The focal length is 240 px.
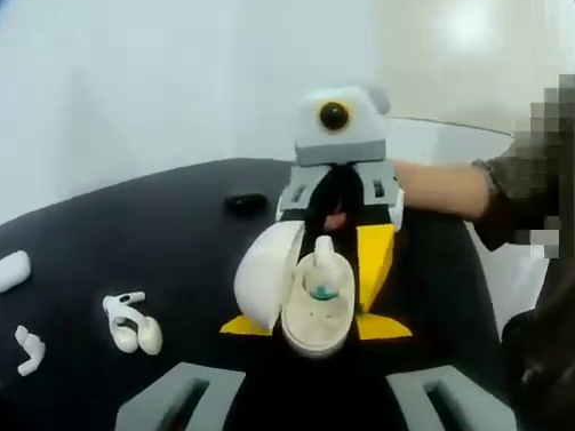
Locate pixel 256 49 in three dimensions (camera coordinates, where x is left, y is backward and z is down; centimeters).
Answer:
(12.0, -66.6, -54.4)

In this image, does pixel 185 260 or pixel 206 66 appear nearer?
pixel 185 260

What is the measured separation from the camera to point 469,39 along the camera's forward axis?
369 mm

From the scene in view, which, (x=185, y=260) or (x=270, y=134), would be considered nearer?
(x=185, y=260)

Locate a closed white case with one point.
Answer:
(10,270)

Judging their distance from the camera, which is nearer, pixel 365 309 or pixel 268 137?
pixel 365 309

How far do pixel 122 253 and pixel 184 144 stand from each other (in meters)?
0.559

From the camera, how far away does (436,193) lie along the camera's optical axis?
252 mm

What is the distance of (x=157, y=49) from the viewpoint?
1.572 ft

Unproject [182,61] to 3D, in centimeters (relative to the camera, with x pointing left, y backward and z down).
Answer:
(32.8, -56.0, -44.2)

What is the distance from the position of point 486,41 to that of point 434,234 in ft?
2.005

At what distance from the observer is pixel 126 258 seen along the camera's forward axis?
17.9cm

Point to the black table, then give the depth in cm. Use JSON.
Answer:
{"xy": [116, 228], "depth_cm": 24.2}

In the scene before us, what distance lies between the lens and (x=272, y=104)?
0.717m

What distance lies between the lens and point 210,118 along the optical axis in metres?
0.719

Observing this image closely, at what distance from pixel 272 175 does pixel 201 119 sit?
0.362 metres

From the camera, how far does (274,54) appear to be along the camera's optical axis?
25.42 inches

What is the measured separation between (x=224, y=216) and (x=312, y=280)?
20.3 centimetres

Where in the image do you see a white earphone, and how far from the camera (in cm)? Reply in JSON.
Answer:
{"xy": [324, 260], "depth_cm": 10.6}

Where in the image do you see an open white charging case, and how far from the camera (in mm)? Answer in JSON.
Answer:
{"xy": [312, 313], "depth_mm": 90}

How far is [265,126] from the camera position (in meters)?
0.756
